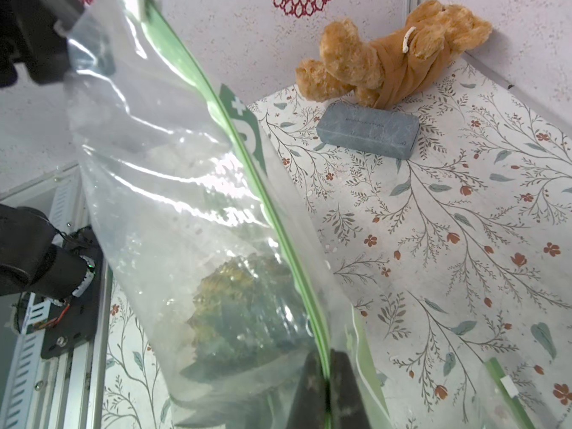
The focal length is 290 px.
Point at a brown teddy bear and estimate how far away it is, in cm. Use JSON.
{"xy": [391, 66], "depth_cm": 44.1}
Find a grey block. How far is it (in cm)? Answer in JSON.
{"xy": [354, 126], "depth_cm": 46.9}
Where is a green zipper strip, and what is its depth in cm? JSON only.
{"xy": [496, 371], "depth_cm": 28.8}
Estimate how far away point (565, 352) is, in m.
0.289
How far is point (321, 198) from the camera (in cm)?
44.8
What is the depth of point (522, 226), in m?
0.365
